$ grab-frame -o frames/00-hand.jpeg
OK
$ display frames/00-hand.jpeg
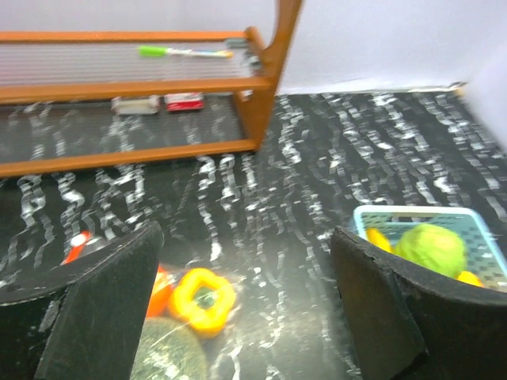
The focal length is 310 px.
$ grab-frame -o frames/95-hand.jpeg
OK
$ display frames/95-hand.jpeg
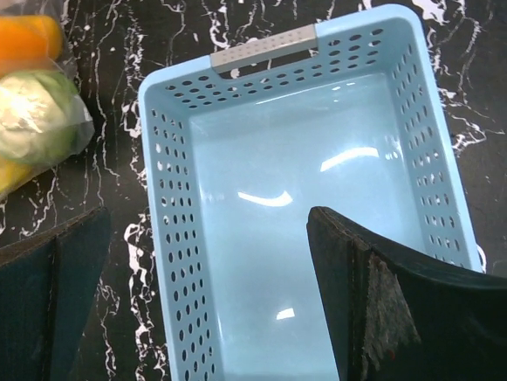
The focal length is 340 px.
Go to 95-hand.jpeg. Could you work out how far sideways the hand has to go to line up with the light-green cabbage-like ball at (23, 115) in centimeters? left: 17.4 cm
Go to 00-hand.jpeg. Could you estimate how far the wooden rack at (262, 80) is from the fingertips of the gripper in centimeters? 36.5 cm
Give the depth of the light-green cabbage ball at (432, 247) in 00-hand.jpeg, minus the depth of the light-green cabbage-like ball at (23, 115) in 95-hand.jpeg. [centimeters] 11.4 cm
